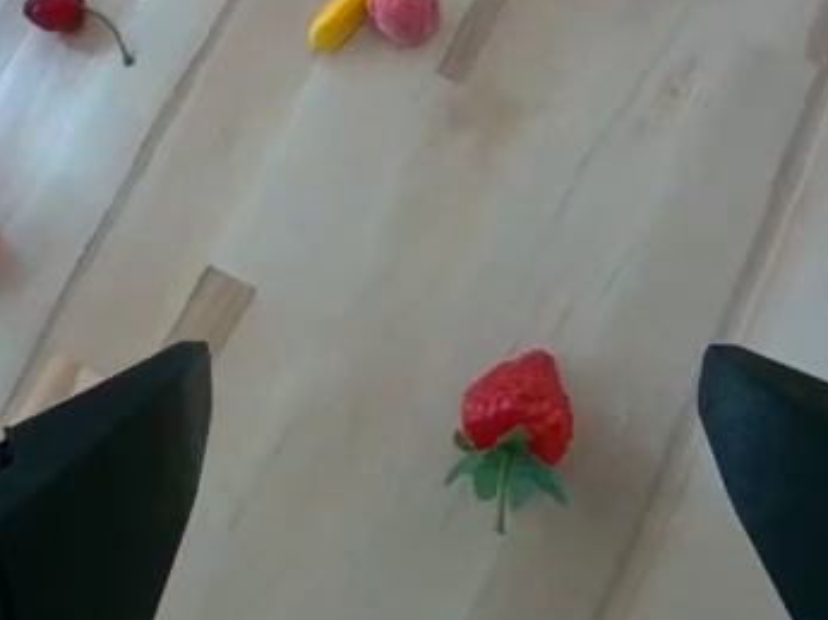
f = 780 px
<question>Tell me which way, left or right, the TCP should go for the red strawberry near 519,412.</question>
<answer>right</answer>
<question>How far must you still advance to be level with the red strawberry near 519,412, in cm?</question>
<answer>8.7 centimeters</answer>
